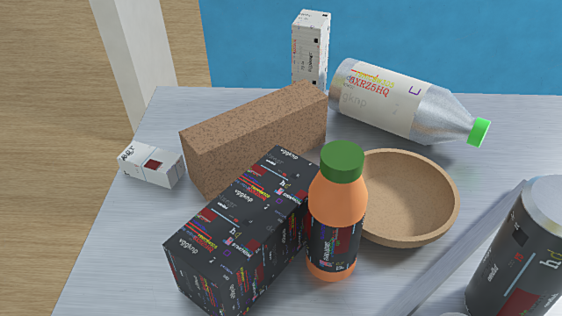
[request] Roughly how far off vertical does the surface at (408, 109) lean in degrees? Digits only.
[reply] 35
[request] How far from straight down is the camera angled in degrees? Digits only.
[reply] 46
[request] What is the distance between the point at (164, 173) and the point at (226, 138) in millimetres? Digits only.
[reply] 78
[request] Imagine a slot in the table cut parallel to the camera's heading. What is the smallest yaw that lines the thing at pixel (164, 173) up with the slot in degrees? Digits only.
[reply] 67
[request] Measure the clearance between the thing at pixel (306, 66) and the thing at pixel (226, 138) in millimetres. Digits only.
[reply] 28
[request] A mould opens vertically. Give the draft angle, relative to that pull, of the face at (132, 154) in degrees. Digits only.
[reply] 90
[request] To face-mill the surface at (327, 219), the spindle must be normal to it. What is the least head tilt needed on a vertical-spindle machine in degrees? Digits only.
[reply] 90
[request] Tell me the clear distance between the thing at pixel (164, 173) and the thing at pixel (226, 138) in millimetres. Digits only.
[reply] 9
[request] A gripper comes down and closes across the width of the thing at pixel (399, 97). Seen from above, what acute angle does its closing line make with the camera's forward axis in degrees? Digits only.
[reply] 34
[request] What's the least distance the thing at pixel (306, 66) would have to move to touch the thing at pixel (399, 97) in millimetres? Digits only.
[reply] 17
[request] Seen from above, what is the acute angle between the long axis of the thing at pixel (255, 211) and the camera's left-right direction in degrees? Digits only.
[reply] 52
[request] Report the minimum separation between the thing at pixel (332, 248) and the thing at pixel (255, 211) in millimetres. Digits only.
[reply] 4
